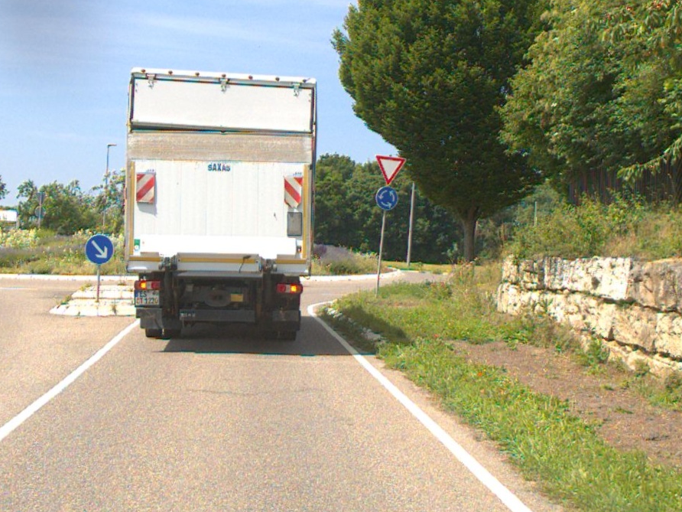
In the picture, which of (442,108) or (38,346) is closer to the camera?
(38,346)

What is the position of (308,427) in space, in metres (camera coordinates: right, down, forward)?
(-0.27, 1.35, 10.25)

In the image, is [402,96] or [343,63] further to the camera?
[343,63]

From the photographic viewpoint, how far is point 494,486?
7.99 meters

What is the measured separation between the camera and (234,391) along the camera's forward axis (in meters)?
12.4

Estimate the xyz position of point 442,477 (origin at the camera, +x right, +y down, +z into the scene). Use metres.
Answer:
(0.66, 1.39, 8.21)

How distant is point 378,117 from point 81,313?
12.3 metres

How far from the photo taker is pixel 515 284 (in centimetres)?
2196

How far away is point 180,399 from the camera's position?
11.7 m

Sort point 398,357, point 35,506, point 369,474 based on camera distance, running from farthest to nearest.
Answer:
point 398,357
point 369,474
point 35,506

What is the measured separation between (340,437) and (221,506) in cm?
270

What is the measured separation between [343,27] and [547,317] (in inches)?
708

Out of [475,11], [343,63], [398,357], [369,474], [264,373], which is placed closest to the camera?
[369,474]

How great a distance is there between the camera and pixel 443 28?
3230cm

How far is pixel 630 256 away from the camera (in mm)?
16467

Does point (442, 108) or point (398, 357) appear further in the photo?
point (442, 108)

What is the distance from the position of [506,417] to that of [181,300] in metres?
7.05

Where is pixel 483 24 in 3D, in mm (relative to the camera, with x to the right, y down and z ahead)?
(3652, -5682, 32019)

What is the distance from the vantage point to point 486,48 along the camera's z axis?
32131 mm

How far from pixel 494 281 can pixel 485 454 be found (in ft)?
50.4

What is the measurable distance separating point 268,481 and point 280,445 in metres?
1.53

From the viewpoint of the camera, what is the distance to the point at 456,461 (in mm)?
8795

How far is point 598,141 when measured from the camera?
69.6ft
